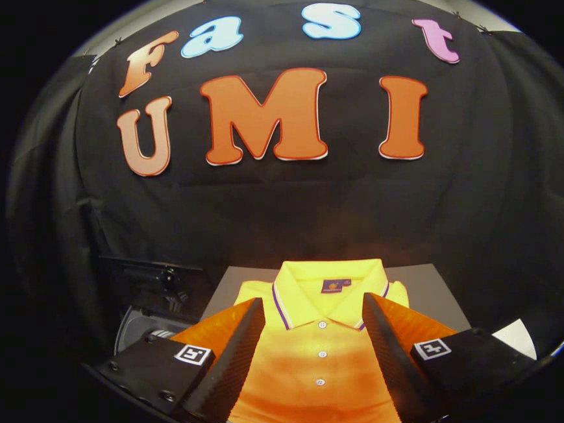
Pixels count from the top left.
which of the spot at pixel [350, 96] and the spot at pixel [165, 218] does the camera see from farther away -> spot at pixel [165, 218]
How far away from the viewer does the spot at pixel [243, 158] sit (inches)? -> 25.1
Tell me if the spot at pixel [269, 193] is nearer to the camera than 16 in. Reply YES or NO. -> NO
